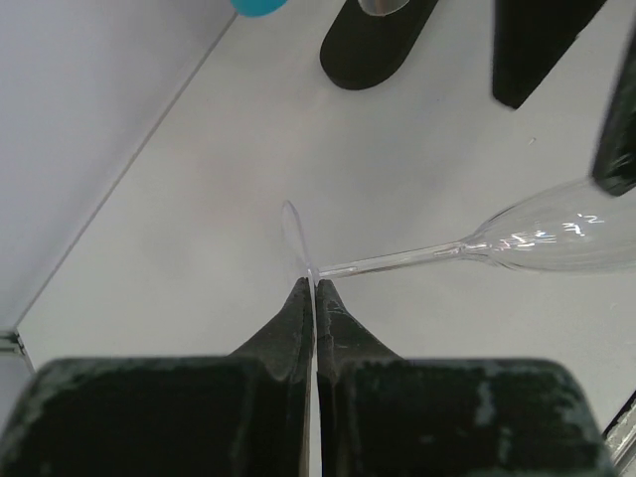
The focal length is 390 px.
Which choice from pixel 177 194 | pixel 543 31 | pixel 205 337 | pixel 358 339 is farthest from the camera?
pixel 177 194

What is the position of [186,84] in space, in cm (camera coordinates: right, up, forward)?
(-23.4, 26.8, 66.8)

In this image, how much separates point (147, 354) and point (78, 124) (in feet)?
1.23

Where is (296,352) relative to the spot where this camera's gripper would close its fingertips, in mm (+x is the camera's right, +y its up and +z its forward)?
(-3, -5, -69)

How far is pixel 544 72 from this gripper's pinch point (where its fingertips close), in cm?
12.8

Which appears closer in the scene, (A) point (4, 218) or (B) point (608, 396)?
(B) point (608, 396)

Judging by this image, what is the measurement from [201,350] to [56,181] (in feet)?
1.27

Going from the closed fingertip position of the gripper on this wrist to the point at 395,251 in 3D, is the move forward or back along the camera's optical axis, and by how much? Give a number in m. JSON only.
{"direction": "forward", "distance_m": 0.263}

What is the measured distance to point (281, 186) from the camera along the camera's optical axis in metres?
0.50

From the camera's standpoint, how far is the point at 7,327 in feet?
2.27

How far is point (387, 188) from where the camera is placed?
0.44m

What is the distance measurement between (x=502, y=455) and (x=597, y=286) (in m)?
0.37

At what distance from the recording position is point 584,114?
1.209ft

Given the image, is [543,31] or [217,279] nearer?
[543,31]

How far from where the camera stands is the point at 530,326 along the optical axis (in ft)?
1.11

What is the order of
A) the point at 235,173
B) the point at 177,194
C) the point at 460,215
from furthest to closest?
the point at 177,194 → the point at 235,173 → the point at 460,215

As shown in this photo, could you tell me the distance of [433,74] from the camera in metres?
0.45

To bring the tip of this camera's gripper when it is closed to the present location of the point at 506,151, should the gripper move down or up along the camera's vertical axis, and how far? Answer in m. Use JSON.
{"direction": "up", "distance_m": 0.108}

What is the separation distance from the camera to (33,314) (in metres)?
0.66

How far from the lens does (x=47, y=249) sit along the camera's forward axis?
0.67 metres

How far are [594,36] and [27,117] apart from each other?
2.352 ft

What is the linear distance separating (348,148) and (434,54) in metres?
0.15

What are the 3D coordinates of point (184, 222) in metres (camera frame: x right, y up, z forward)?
(-0.200, 0.025, 0.565)

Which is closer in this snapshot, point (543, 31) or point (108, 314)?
point (543, 31)

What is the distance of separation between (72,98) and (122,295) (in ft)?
1.00

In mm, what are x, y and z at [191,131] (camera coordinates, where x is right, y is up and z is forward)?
(-208, 172, 618)

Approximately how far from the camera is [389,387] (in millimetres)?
33
